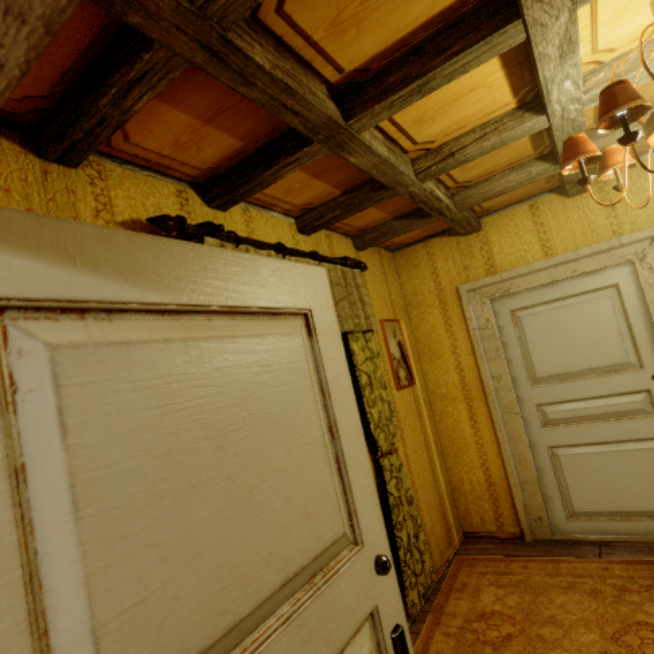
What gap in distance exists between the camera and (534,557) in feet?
11.6

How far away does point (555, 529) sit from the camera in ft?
12.7

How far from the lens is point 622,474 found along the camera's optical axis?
361cm

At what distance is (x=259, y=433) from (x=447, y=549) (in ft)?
11.6

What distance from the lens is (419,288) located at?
14.4 feet

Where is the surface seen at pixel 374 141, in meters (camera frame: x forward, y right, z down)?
(2.13, 0.22, -0.90)

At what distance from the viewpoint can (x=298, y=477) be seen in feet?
3.41

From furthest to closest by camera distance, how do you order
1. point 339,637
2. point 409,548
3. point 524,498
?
point 524,498 → point 409,548 → point 339,637

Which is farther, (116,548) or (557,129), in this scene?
(557,129)

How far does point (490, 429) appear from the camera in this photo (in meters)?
4.07

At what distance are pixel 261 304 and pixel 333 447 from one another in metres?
0.46

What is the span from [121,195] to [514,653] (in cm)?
321

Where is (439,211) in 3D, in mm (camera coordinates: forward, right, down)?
(3292, 825, -854)

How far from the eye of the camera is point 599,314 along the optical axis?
145 inches

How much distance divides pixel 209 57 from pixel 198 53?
4 centimetres

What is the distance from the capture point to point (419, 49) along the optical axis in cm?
170

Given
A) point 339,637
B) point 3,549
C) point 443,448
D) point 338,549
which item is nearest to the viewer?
point 3,549

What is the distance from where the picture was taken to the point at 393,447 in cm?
324

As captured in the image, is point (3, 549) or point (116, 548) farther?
point (116, 548)

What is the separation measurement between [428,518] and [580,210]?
2846 millimetres

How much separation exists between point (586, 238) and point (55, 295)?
13.1 feet

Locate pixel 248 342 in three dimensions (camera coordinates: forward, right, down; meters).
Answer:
(1.01, -0.19, 0.04)

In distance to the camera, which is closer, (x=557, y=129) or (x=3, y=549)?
(x=3, y=549)
